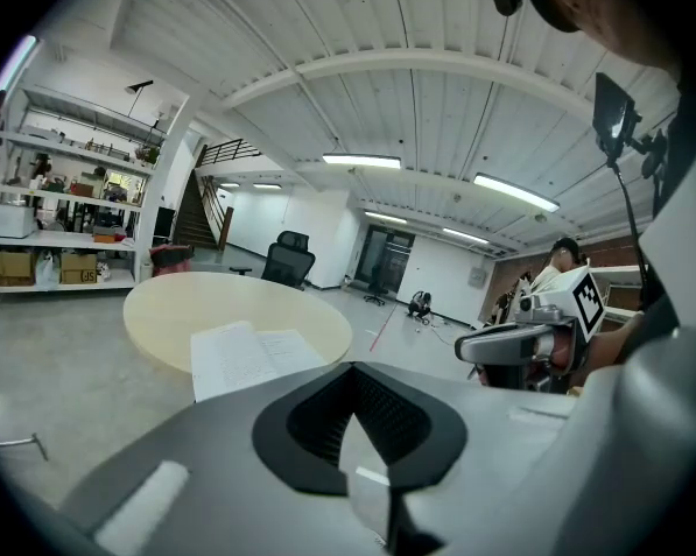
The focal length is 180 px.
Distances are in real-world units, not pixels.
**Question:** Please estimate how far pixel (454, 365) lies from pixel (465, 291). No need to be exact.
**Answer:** 11 ft

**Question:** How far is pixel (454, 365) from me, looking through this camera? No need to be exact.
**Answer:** 8 ft

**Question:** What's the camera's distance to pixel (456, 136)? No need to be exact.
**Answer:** 5 ft

